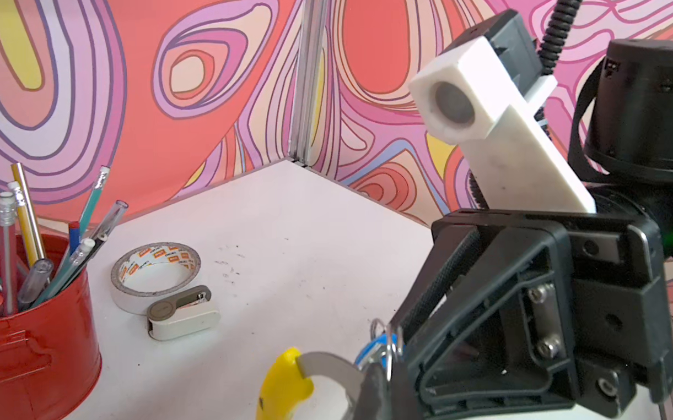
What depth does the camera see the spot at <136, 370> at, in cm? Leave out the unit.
39.3
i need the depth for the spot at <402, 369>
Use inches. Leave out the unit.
3.6
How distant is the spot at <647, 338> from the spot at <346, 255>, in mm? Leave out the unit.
463
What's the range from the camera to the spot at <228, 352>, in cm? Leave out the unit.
41.9
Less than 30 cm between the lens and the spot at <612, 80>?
Yes
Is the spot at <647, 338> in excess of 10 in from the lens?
No
